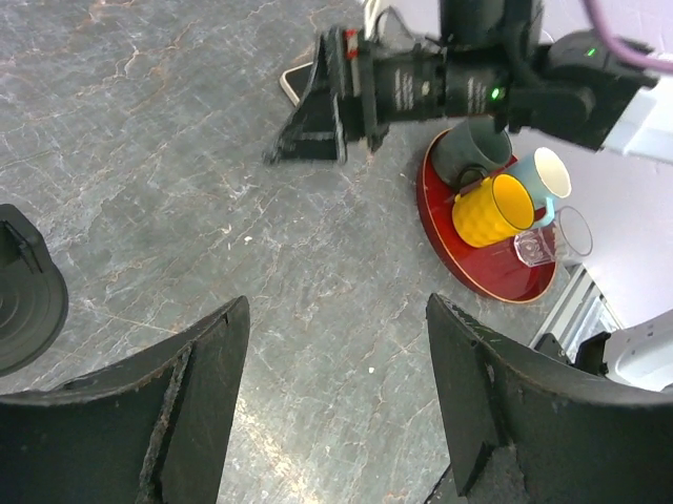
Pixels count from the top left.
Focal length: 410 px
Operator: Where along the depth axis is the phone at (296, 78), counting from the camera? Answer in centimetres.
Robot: Approx. 55.5 cm
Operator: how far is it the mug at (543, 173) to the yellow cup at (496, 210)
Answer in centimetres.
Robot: Approx. 10.7 cm
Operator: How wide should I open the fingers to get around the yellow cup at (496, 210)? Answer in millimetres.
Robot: Approx. 113 mm
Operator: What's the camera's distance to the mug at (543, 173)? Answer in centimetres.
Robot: Approx. 58.9 cm
